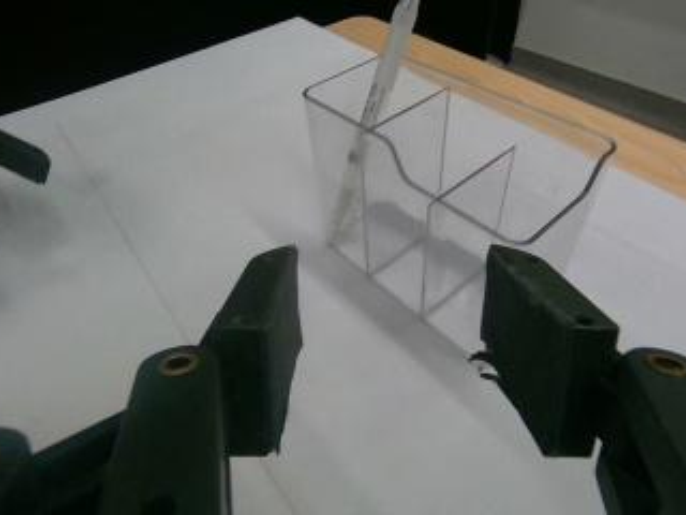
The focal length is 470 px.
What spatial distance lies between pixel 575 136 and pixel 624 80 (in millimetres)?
1653

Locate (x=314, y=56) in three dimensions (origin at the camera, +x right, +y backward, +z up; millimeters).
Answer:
(-30, -484, 209)

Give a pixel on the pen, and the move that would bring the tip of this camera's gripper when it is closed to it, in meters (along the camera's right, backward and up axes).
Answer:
[376,101], offset (0.007, -0.133, 0.088)

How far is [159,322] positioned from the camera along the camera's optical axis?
0.261m

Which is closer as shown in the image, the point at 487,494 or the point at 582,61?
the point at 487,494

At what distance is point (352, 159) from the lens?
0.707 feet

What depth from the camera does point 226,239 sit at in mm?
304

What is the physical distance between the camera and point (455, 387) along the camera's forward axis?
220 millimetres

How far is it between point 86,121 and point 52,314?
0.227 metres

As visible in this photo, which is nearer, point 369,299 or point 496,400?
point 496,400

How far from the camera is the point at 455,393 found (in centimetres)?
21.8

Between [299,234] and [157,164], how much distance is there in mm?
148

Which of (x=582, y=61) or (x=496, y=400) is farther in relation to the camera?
(x=582, y=61)

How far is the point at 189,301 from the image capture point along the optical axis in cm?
27.0

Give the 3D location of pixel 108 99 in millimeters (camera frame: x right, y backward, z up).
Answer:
(-225, -448, 151)

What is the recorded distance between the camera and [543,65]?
5.649 ft

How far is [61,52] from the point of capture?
76.8 cm

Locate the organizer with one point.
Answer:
[466, 202]

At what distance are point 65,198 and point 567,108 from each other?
427mm
